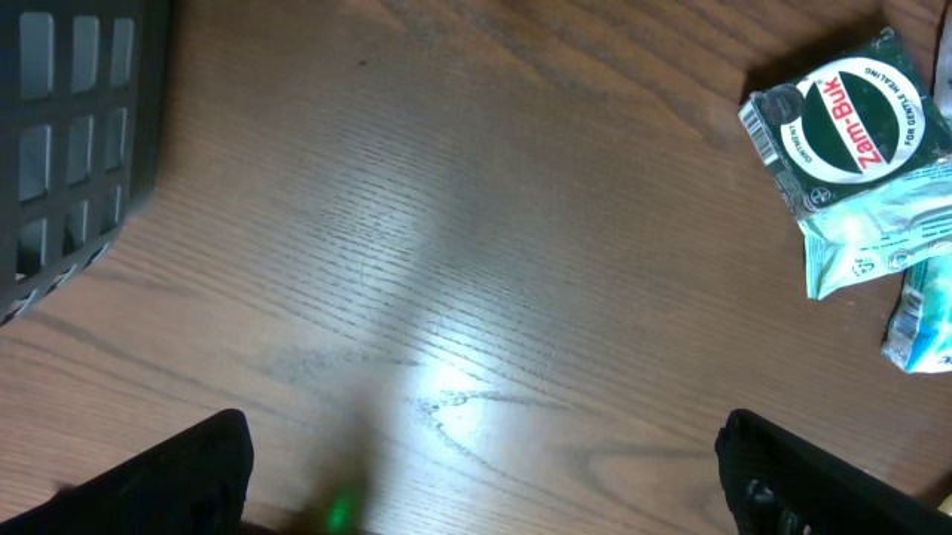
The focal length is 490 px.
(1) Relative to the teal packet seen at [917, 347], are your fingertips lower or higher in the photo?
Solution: lower
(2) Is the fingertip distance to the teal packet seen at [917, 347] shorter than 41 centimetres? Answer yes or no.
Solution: yes
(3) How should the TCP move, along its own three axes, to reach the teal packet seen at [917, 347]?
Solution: right by 24.2 centimetres; down by 8.3 centimetres; forward by 14.8 centimetres
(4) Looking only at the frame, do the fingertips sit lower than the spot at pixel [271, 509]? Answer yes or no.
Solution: no
